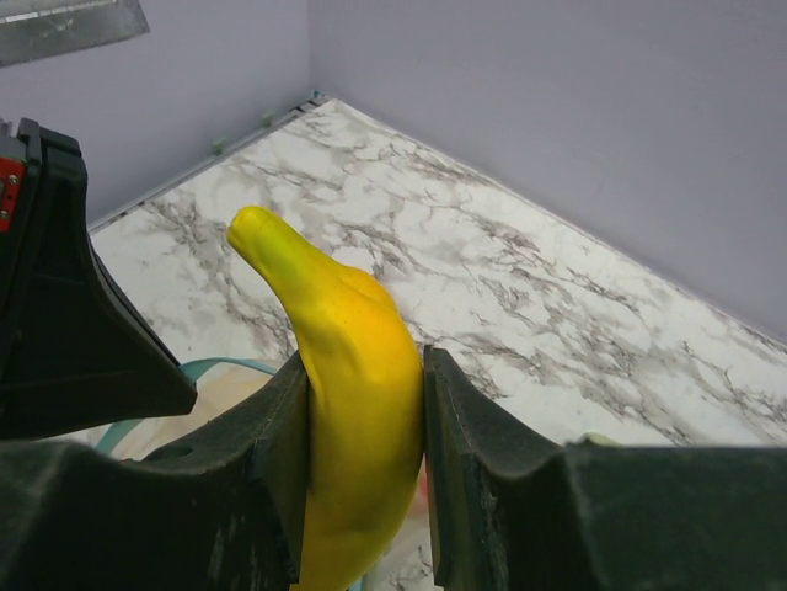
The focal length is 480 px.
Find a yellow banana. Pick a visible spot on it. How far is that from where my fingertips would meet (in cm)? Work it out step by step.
Where the fingertips would meet: at (378, 362), depth ≈ 14.9 cm
Yellow banana: at (357, 345), depth ≈ 11.4 cm
Forward = object depth − fingertip depth = 11.4 − 14.9 = -3.5 cm
Right of the fingertips ≈ -0.4 cm
Down from the fingertips ≈ -0.9 cm
Straight-line distance = √(forward² + right² + down²) = √((-3.5)² + (-0.4)² + (-0.9)²) = 3.6 cm
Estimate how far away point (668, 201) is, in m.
0.582
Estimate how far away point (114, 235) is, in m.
0.596
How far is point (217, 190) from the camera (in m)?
0.659
